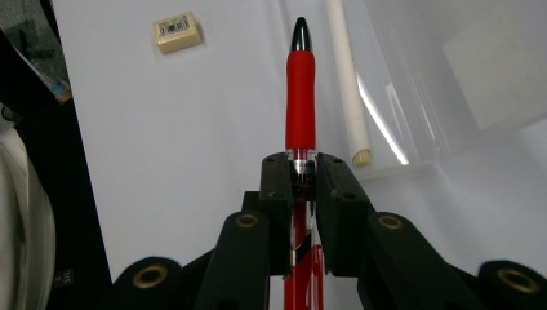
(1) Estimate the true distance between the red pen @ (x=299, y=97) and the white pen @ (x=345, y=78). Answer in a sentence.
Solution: The straight-line distance between the red pen @ (x=299, y=97) and the white pen @ (x=345, y=78) is 0.121 m.
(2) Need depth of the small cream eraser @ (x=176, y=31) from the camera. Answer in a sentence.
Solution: From where the picture was taken, the small cream eraser @ (x=176, y=31) is about 0.211 m away.
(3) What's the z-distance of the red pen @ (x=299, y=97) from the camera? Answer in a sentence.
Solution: The red pen @ (x=299, y=97) has a depth from the camera of 0.092 m.
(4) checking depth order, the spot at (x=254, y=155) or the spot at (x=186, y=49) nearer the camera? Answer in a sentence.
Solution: The nearer to the camera, of the spot at (x=254, y=155) and the spot at (x=186, y=49), is the spot at (x=254, y=155).
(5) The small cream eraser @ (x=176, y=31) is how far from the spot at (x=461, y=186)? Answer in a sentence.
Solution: The vector from the spot at (x=461, y=186) to the small cream eraser @ (x=176, y=31) has a length of 0.222 m.
